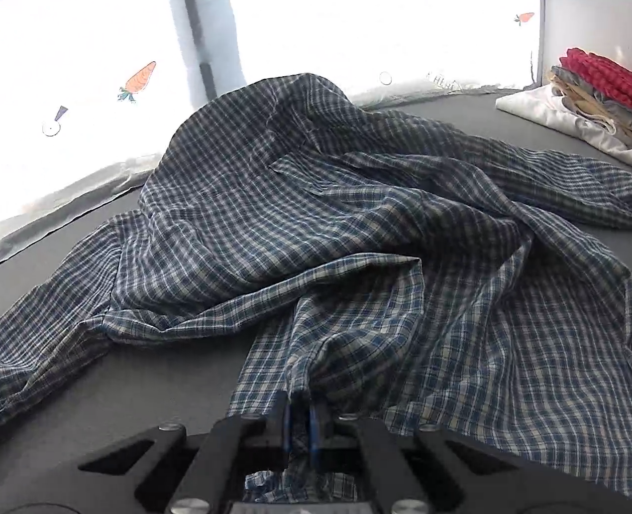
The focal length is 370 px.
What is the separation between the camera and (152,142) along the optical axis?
0.525 meters

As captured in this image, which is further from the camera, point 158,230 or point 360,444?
point 158,230

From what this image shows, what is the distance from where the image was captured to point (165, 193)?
0.406 metres

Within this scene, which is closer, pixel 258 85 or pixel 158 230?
pixel 158 230

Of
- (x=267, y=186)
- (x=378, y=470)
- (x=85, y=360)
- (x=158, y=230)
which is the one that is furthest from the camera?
(x=267, y=186)

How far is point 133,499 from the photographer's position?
0.053 meters

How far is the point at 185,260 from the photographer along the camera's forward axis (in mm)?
289

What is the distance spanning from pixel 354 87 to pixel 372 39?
0.104 meters

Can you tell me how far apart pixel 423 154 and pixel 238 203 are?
19.8 centimetres

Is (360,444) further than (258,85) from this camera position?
No

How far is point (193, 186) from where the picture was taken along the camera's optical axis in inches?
16.32

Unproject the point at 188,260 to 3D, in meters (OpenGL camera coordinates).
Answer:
(-0.102, -0.001, -0.286)

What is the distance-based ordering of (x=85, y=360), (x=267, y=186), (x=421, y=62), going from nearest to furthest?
(x=85, y=360), (x=267, y=186), (x=421, y=62)

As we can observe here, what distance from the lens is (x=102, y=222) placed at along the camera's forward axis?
16.46 inches

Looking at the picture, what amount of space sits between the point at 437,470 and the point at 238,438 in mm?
49

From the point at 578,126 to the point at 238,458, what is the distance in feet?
2.355

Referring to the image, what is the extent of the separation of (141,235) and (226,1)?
363mm

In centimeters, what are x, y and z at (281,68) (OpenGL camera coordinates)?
(-5.2, 30.8, -54.8)

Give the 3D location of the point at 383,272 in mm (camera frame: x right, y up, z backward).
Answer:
(47, -10, -258)

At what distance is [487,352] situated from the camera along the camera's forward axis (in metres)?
0.210

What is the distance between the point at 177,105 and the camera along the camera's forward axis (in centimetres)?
50.7

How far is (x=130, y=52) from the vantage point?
0.427 m

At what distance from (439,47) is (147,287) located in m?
0.733
